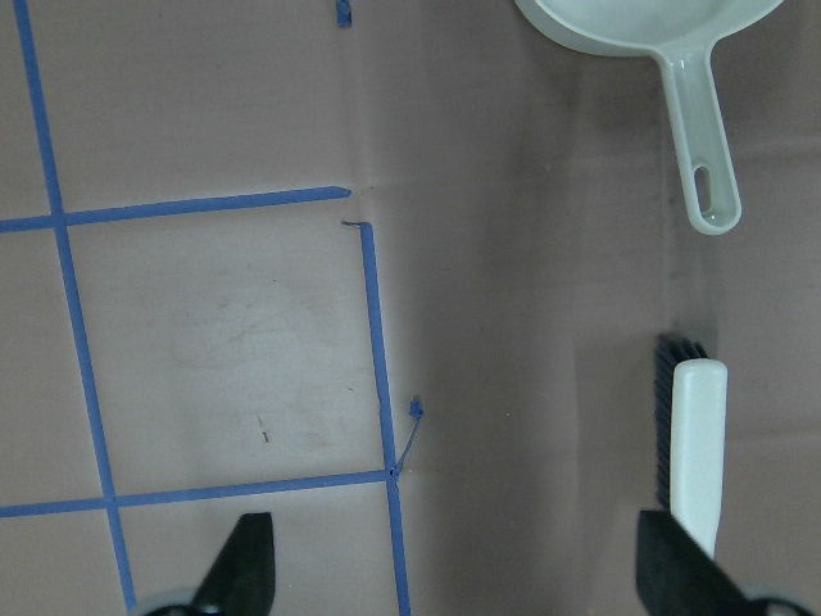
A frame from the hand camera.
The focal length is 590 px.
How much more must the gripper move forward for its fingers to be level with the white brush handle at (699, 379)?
approx. 0.275 m
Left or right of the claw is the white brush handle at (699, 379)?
right
